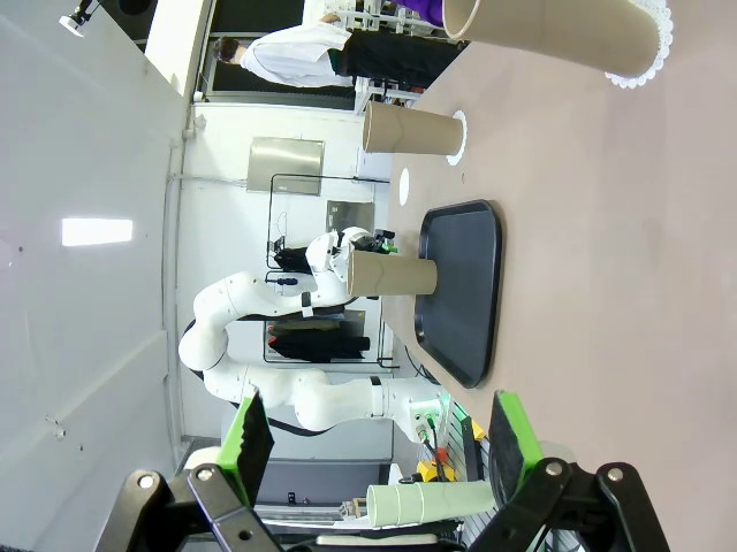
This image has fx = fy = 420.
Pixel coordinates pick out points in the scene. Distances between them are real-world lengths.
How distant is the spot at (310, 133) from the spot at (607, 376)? 14.6 feet
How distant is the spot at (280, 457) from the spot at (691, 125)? 15.8 feet
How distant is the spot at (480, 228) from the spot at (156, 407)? 13.2 feet
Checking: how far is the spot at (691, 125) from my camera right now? 0.7 feet
